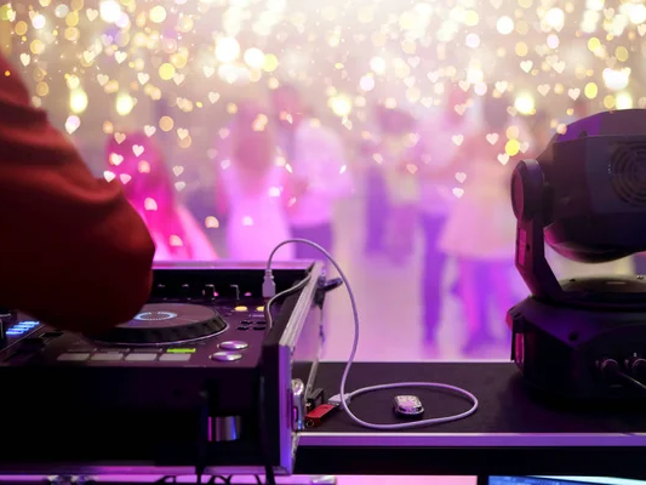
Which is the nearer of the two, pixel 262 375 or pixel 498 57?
pixel 262 375

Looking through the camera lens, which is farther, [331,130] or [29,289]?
[331,130]

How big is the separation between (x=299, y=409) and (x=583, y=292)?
0.56 m

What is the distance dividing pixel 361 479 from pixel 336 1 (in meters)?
1.23

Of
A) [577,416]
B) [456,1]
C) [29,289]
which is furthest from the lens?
[456,1]

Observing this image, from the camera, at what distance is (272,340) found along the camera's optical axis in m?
0.73

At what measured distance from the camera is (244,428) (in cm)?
75

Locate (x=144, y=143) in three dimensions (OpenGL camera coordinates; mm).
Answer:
(-457, 253, -1572)

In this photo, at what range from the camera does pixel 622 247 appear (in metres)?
1.04

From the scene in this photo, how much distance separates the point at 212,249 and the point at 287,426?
2.98 feet

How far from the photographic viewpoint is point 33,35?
5.16ft

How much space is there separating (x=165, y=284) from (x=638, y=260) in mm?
1162

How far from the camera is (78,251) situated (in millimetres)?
638

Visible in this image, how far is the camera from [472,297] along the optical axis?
156 centimetres

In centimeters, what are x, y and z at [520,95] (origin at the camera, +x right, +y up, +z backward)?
(49, 36, -151)

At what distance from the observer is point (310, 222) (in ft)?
5.11

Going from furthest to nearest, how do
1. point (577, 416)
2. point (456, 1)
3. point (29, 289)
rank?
point (456, 1), point (577, 416), point (29, 289)

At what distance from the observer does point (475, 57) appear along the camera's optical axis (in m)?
1.50

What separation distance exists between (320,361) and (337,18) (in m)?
0.83

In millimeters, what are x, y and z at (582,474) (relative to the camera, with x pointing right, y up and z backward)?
(390, -349, -918)

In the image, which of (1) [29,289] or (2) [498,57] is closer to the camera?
(1) [29,289]

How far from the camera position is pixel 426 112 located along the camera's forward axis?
151 centimetres

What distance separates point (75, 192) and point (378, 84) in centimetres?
102
